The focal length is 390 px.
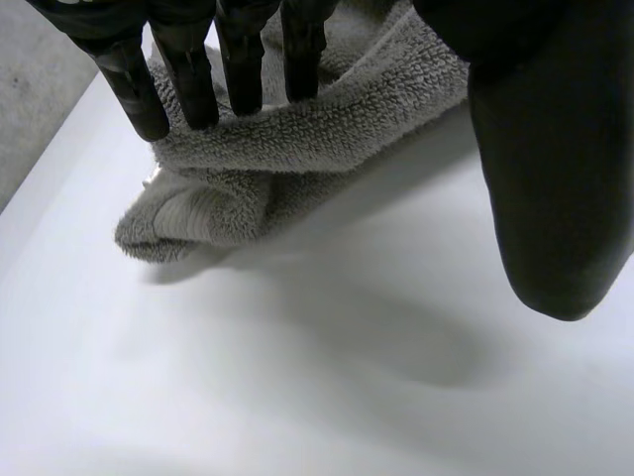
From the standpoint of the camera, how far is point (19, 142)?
56.8 centimetres

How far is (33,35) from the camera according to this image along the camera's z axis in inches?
23.30

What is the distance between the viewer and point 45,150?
0.58m

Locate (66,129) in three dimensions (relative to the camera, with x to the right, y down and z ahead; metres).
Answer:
(-0.370, -0.165, 0.567)

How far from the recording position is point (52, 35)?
615 mm

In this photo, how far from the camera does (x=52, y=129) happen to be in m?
0.61

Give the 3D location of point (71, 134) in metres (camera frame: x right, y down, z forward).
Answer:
(-0.349, -0.152, 0.546)

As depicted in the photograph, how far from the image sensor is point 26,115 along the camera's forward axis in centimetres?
57.7

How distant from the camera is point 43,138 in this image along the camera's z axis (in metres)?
0.59

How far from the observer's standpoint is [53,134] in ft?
1.99

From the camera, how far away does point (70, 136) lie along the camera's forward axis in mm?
540
